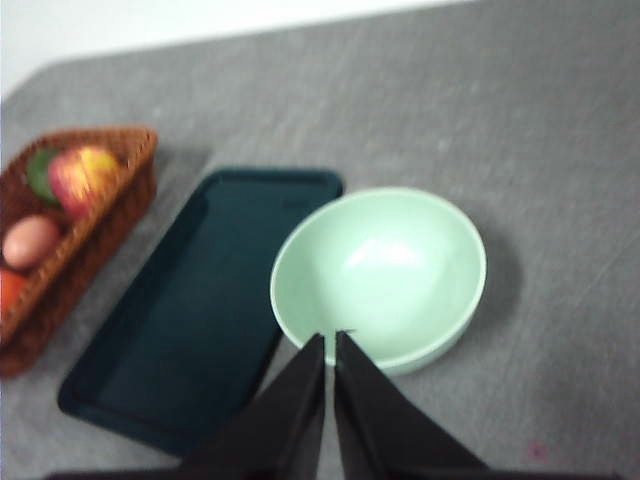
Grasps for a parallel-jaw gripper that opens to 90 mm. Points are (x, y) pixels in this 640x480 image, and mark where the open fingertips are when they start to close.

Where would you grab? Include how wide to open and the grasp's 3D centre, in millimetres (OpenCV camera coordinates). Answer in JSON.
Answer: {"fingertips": [[432, 294], [519, 307]], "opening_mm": 52, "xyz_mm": [91, 39, 283]}

